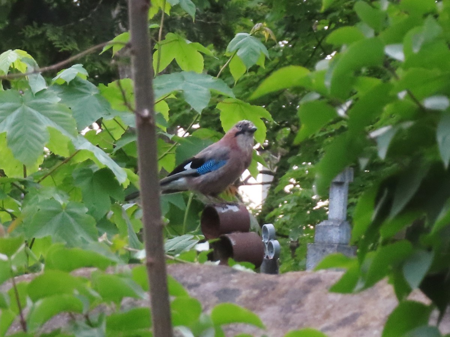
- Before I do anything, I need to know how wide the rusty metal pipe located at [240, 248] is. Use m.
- 0.07 m.
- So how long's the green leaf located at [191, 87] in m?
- 0.20 m.
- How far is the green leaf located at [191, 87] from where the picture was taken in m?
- 2.21 m.
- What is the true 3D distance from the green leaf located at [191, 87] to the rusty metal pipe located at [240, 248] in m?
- 0.41 m.
